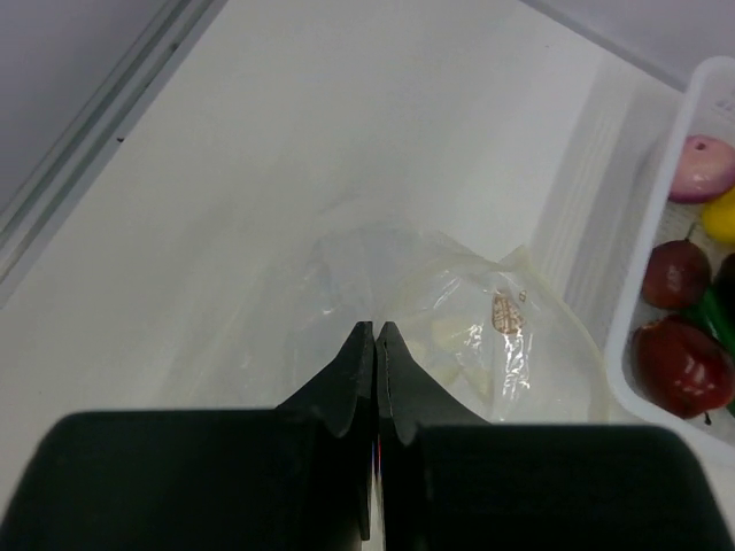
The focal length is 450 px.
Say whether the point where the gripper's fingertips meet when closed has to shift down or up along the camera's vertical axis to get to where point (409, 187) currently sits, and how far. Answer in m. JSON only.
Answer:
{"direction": "up", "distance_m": 0.107}

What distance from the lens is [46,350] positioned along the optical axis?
0.37m

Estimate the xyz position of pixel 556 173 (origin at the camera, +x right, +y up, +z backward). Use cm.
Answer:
(19.6, 10.9, -47.7)

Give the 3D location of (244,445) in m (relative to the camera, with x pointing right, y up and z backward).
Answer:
(-0.009, -0.012, -0.033)

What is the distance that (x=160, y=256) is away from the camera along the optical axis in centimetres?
39.7

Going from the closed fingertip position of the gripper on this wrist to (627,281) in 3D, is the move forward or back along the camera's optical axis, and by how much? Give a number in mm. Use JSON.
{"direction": "forward", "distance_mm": 200}

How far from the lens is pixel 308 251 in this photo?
16.49 inches

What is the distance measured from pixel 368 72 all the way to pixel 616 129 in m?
0.28

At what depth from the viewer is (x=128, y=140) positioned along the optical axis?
415 millimetres

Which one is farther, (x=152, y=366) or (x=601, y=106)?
(x=601, y=106)

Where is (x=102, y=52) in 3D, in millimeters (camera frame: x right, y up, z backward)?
(-264, 219, -433)

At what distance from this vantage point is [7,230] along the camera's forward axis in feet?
1.28

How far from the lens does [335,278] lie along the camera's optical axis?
0.42m

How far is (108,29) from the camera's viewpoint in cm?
42.7

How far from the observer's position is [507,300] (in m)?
0.46

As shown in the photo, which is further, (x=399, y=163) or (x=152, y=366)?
(x=399, y=163)

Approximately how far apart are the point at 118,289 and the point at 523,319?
14.91 inches

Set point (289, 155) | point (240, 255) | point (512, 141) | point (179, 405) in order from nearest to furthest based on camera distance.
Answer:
point (179, 405) → point (240, 255) → point (289, 155) → point (512, 141)

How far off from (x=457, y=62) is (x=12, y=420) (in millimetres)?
533

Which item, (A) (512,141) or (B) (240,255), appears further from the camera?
(A) (512,141)

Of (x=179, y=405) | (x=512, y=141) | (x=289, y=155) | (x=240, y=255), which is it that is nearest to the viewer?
(x=179, y=405)

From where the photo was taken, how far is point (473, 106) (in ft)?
1.57

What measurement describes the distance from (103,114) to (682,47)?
2.058 feet

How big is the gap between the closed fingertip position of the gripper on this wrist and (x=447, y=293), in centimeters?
30.0

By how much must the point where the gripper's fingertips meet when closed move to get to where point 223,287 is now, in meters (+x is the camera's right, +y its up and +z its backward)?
(-0.135, 0.009, -0.251)

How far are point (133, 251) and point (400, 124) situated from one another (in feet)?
0.93

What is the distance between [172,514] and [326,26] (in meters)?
0.53
